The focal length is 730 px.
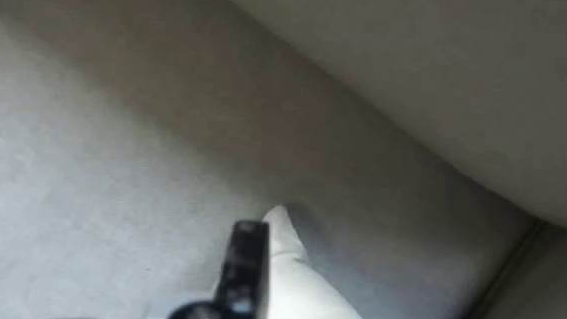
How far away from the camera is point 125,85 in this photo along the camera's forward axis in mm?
554

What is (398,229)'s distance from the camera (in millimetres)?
562

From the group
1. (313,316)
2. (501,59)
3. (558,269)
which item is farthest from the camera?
(558,269)

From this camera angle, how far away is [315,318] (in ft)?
1.53

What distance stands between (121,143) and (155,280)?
106 millimetres

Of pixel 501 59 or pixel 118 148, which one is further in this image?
pixel 118 148

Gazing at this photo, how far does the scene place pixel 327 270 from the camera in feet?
1.83

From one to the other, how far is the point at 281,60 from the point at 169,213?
0.470 ft

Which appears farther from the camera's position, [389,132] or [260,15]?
[389,132]

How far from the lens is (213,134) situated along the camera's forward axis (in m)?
0.56

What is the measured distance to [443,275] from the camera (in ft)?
1.85

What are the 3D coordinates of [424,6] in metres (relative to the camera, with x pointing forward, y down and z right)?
(0.376, -0.079, 0.073)

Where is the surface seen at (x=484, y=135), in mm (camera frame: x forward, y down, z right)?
(447, -15, 124)

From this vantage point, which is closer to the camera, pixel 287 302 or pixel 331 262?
pixel 287 302

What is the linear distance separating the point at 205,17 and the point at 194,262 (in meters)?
0.18

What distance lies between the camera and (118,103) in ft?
1.82

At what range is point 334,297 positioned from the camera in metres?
0.50

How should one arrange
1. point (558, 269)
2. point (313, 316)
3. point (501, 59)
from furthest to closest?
1. point (558, 269)
2. point (313, 316)
3. point (501, 59)

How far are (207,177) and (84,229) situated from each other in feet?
0.33

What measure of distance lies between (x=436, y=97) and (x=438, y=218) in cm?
15.1

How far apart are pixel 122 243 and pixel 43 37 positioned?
16.3cm

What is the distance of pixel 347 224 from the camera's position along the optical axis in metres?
0.56

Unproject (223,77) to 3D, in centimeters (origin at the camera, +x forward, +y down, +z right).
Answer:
(55.7, -6.2, -4.5)
